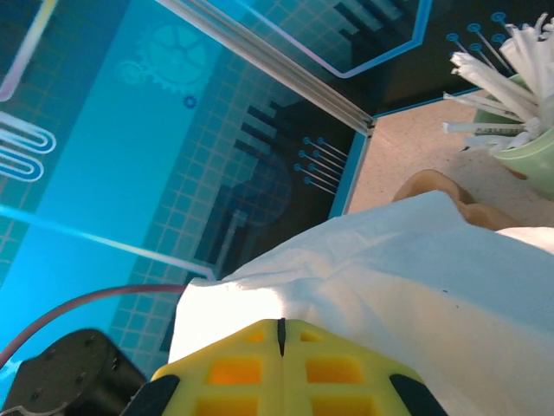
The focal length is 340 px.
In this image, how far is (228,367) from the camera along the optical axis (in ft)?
0.236

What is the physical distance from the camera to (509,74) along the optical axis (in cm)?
59.6

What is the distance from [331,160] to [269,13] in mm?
383

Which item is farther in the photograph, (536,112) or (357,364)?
(536,112)

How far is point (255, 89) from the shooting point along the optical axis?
78.7cm

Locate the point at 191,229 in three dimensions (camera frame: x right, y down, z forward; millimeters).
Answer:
(-186, 38, 730)

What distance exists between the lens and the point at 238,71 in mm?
766

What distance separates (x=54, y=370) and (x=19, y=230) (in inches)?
19.22

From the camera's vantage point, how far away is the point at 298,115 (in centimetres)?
84.5

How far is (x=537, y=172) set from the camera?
40.7 cm

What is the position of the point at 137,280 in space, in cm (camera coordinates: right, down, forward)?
(-28.4, 13.9, 68.0)

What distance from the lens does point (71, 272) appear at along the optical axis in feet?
2.052

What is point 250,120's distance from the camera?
2.574 feet

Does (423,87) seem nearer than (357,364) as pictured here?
No

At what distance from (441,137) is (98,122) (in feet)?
2.186

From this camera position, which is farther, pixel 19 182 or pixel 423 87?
pixel 423 87

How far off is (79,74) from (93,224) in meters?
0.281
